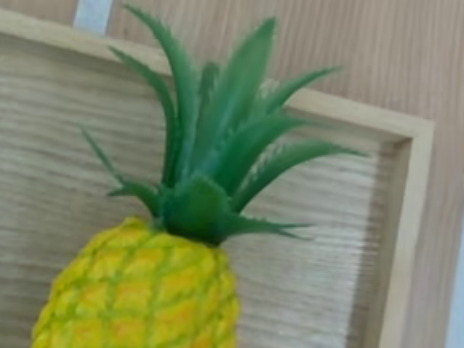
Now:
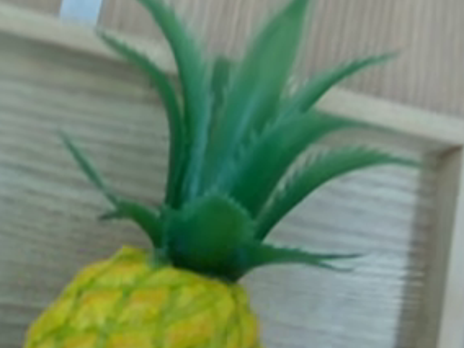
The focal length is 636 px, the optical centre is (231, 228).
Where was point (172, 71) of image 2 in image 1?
[168, 74]
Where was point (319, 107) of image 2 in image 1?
[289, 105]
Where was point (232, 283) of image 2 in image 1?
[214, 247]
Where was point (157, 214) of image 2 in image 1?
[155, 191]
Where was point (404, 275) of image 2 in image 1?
[362, 245]
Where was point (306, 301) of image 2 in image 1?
[279, 266]
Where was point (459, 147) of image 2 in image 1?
[409, 139]
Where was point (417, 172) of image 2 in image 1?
[375, 159]
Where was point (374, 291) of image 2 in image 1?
[337, 258]
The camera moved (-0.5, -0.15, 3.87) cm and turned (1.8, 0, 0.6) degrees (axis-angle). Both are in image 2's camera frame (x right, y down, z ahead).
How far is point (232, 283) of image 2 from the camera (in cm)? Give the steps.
In image 1: (214, 247)
Lens distortion: small
Without the rotation = (214, 247) rotated by (-1.8, 0, -0.6) degrees = (214, 267)
Shift in x = 214 - 232 = -18 px
Pixels from centre = 214 - 231 = -17 px
Depth = (focal length × move right - pixels from centre × move ahead) / shift = (636 × (-0.5) - (-17) × 3.87) / (-18) = (-318 - (-65.79)) / (-18) = -252.21 / (-18) = 14.0 cm
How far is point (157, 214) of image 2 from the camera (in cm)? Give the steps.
In image 1: (155, 191)
Lens distortion: small
Without the rotation = (155, 191) rotated by (-1.8, 0, -0.6) degrees = (155, 212)
Shift in x = 155 - 157 = -2 px, too small to triangulate
Depth by eye ≈ 13.9 cm
